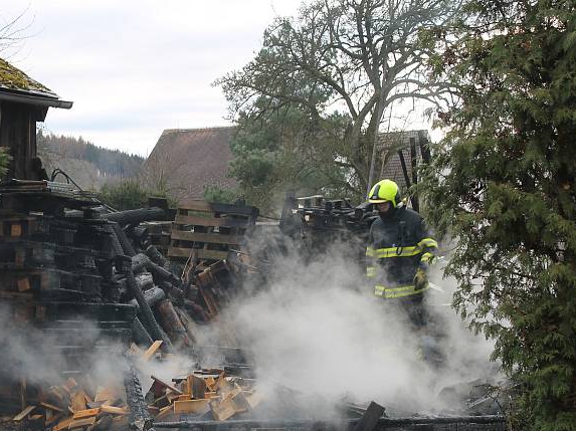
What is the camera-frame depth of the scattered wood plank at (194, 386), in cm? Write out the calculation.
Opposite edges: (195, 375), (195, 399)
Actual size across the view ≈ 26.3 cm
Apparent size = 399 - 375 = 24 px
Focal length ≈ 770 px
Depth = focal length · actual size / apparent size = 770 · 26.3 / 24 = 843.8 cm
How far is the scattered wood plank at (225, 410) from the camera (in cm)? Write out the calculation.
Opposite edges: (210, 409), (236, 409)
Actual size across the view ≈ 25.6 cm
Apparent size = 236 - 210 = 26 px
Depth = focal length · actual size / apparent size = 770 · 25.6 / 26 = 758.2 cm
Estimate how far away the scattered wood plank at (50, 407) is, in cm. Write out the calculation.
Opposite edges: (39, 403), (64, 410)
Actual size across the view ≈ 28.4 cm
Apparent size = √((64 - 39)² + (410 - 403)²) = 26 px
Depth = focal length · actual size / apparent size = 770 · 28.4 / 26 = 841.1 cm
